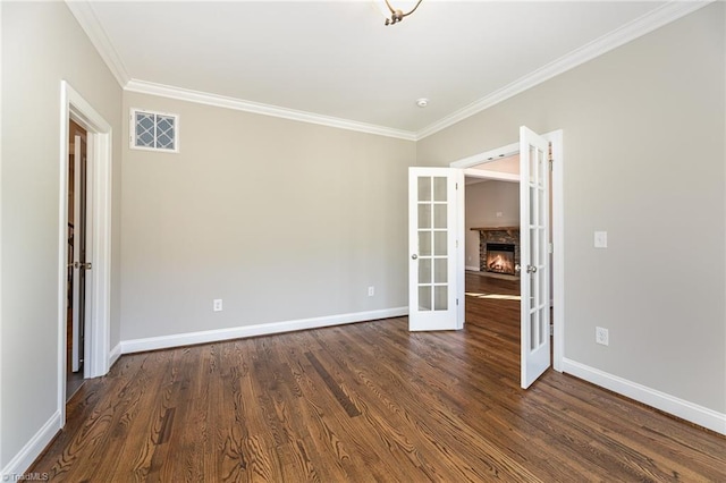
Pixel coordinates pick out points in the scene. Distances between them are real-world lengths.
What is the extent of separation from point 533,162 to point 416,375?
2018 mm

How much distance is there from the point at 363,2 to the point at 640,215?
2404 mm

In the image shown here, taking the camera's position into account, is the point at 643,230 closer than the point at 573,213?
Yes

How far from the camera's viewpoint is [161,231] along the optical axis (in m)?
2.95

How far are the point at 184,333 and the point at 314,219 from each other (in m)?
1.89

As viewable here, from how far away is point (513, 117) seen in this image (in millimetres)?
2943

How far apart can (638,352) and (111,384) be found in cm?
397

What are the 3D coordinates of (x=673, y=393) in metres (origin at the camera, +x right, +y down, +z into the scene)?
(2.05, 1.01, 1.93)

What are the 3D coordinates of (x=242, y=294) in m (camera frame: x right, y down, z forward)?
(-1.37, 0.60, 3.32)

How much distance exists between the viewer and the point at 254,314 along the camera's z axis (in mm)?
3379

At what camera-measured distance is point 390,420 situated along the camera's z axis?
1.87m

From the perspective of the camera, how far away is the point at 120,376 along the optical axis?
2.41 metres

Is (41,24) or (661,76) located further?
(661,76)

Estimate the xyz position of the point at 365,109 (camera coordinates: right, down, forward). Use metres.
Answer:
(0.03, -1.58, 3.49)

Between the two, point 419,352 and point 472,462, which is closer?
point 472,462

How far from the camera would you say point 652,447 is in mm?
1634

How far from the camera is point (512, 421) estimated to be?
1.86 meters

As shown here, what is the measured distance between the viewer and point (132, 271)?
9.34ft

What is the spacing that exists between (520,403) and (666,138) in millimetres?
2054

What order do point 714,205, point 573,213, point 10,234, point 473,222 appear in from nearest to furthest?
point 10,234, point 714,205, point 573,213, point 473,222

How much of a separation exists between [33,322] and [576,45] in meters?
4.01

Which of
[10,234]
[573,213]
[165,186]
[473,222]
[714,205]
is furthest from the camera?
[473,222]

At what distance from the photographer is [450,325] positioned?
12.0 ft
